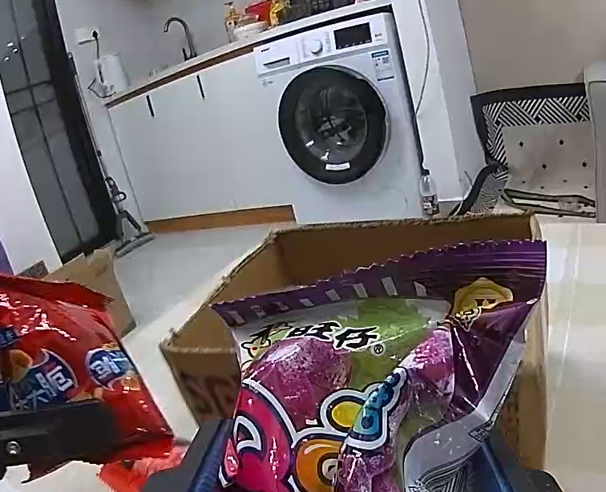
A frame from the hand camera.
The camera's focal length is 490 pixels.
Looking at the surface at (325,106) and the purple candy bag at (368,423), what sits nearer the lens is the purple candy bag at (368,423).
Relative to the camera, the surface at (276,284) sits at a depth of 44 centimeters.
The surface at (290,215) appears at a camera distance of 322 centimeters.
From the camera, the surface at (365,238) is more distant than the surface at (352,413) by 31 centimeters.
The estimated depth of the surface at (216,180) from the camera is 332 centimeters.
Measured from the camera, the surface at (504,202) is 241 centimeters away.
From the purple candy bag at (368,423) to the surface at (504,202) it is 254 centimeters.
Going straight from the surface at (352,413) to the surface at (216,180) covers 331 centimeters.
